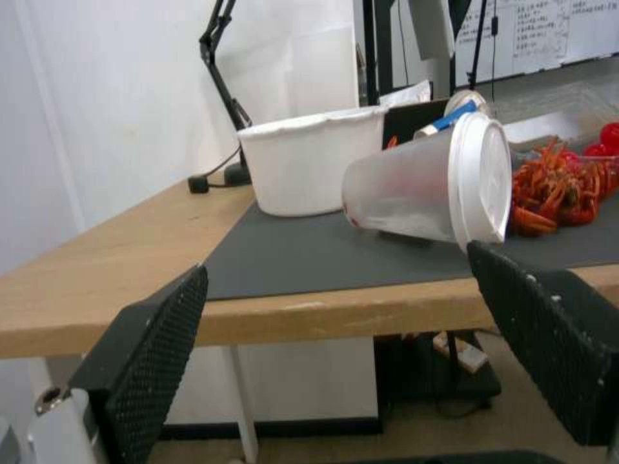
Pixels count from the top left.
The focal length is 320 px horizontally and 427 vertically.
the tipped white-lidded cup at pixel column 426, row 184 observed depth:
25.7 cm
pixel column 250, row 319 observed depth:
25.8 cm
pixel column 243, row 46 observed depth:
80.6 cm
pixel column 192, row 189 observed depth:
67.6 cm
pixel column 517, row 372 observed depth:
122.4 cm
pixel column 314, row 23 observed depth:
77.1 cm
